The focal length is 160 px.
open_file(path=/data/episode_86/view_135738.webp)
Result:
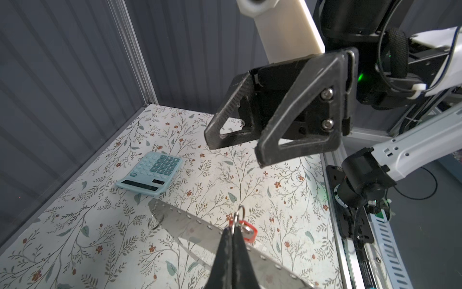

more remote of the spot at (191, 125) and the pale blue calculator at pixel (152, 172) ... The spot at (191, 125).
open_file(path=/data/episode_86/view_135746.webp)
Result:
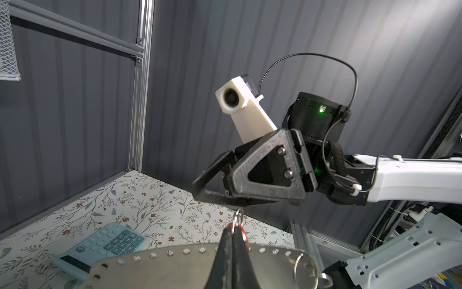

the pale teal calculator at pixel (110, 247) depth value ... 385 millimetres.
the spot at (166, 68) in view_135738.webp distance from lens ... 652 millimetres.
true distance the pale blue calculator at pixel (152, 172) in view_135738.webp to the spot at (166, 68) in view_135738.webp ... 409 millimetres.
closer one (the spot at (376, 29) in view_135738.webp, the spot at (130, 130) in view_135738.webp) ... The spot at (376, 29) in view_135738.webp.
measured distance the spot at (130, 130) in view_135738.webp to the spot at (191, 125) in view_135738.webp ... 223 millimetres.
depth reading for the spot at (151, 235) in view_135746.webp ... 465 millimetres.
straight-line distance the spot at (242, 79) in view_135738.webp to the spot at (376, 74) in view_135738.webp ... 150 millimetres.
